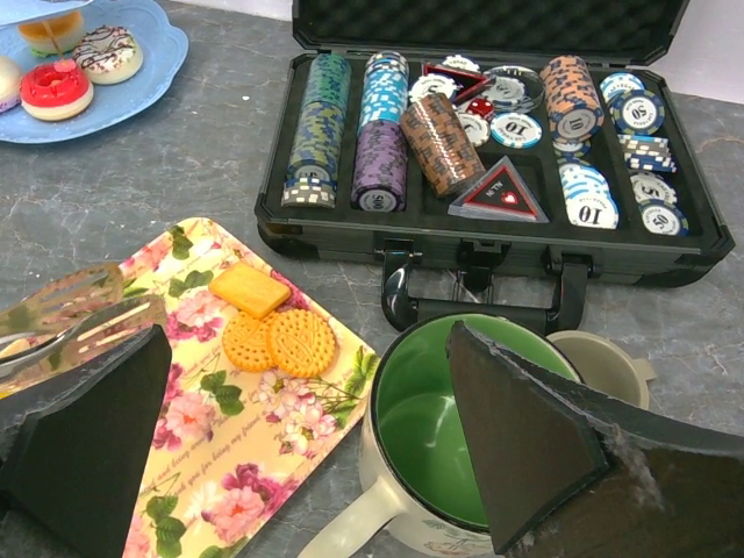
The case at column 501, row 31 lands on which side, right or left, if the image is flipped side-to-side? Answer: Left
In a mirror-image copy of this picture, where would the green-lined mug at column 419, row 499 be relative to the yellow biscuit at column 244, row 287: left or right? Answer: Left
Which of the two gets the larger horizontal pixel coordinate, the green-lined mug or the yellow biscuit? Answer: The green-lined mug
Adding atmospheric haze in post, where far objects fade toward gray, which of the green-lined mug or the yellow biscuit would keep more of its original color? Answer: The green-lined mug
